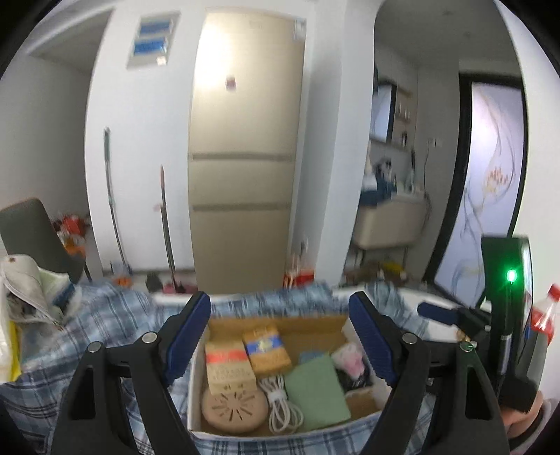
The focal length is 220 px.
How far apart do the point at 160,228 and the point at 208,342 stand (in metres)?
1.416

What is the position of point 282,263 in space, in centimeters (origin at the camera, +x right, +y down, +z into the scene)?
(1.6, 16.2, 125.6)

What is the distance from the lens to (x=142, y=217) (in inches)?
53.63

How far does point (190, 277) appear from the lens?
5.228 ft

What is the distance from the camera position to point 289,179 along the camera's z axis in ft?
3.482

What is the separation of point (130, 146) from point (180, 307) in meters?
1.385

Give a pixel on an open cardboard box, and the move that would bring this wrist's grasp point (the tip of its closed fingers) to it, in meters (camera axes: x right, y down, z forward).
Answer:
(280, 324), offset (0.001, 0.105, 0.192)

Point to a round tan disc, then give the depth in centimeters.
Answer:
(233, 408), 19.0 centimeters

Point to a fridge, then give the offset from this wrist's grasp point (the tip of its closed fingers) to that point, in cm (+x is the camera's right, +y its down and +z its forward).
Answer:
(245, 157), offset (-16.3, -40.4, 82.5)

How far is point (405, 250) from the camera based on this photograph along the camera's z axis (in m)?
2.041

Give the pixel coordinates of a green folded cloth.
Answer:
[317,392]

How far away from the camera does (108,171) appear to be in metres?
1.130

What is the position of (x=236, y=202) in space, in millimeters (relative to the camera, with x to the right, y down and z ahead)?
(-213, -165, 1035)

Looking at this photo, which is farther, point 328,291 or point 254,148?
point 254,148

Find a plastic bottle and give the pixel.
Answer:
(544,315)

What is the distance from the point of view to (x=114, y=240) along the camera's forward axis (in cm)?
134.4

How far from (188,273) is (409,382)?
178.5cm

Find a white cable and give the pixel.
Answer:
(280, 403)

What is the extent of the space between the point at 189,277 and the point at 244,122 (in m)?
1.241

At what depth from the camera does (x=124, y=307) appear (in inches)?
12.01

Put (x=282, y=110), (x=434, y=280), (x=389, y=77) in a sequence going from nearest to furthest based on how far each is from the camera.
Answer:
(x=282, y=110)
(x=389, y=77)
(x=434, y=280)

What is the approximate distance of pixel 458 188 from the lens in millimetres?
1375

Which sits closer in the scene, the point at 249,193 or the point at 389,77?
the point at 249,193
